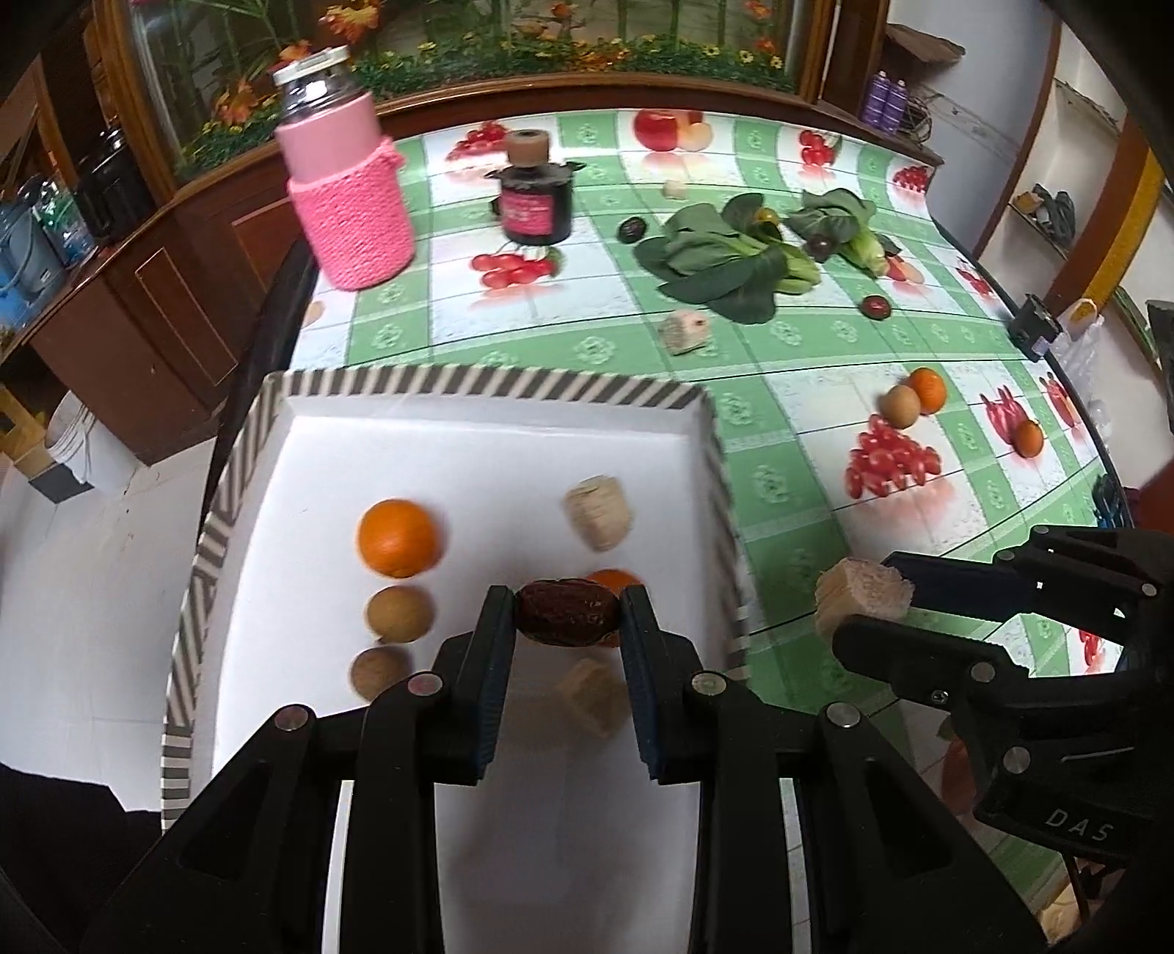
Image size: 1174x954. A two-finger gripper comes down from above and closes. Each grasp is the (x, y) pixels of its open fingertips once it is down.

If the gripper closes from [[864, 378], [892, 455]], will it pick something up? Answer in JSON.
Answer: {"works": false, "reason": "slips"}

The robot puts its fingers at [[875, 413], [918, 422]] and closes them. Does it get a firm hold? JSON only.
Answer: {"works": true}

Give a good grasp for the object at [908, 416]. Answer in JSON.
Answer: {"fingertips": [[883, 391], [909, 440]]}

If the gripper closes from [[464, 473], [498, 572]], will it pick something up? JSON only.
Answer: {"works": false, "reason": "misses"}

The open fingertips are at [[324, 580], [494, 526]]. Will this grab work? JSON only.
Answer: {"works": true}

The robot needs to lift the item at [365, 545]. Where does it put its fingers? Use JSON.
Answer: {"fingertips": [[354, 587], [454, 510]]}

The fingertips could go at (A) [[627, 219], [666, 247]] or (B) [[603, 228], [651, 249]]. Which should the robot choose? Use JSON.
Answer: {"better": "B", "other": "blocked"}

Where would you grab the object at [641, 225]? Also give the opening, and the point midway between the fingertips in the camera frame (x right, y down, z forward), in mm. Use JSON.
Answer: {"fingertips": [[613, 222], [653, 250]], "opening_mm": 51, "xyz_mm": [54, -197, 321]}

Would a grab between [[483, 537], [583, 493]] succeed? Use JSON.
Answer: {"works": false, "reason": "finger_hits_object"}

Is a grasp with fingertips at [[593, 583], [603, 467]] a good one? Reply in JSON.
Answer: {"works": true}

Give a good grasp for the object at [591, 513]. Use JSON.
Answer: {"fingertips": [[559, 544], [637, 498]]}

